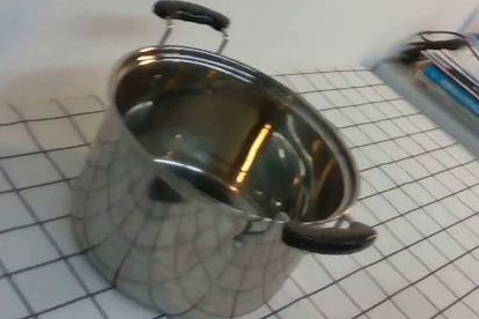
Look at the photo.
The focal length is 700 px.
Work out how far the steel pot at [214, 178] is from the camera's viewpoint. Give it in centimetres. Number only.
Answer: 66.8
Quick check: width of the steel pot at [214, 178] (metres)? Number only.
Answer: 0.234
